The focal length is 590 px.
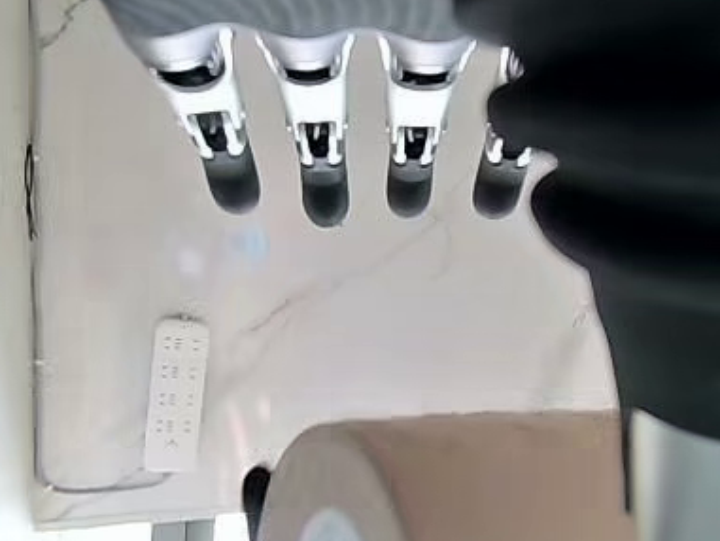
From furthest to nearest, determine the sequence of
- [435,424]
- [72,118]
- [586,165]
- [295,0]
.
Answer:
[72,118]
[435,424]
[295,0]
[586,165]

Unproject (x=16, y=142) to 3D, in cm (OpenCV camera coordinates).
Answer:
(-34.5, -12.5, 64.1)

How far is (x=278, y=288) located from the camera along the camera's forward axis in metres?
0.852

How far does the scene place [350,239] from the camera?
87.3 cm

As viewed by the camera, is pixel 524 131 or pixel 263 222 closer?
pixel 524 131

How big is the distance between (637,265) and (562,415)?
0.077m

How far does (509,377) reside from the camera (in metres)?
0.972

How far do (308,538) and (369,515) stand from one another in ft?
0.084

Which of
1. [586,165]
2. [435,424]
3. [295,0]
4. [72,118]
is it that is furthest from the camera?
[72,118]

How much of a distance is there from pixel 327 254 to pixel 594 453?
2.461ft

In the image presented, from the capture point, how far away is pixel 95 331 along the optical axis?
2.578 feet

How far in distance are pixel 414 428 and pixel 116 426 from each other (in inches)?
31.04

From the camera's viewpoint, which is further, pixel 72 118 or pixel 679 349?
pixel 72 118

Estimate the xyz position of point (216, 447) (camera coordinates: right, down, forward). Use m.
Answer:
(-0.211, 0.256, 0.854)

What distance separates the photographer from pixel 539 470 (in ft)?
0.387

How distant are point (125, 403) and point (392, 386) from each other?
0.379 m

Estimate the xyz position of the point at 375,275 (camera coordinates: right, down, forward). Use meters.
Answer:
(0.019, 0.008, 0.889)

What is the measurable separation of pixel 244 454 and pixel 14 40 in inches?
22.45

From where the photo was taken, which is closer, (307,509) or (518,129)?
(518,129)

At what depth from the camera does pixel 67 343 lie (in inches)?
30.54

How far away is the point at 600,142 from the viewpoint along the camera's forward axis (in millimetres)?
61

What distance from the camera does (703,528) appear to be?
0.314 feet

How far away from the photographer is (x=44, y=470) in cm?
78.6
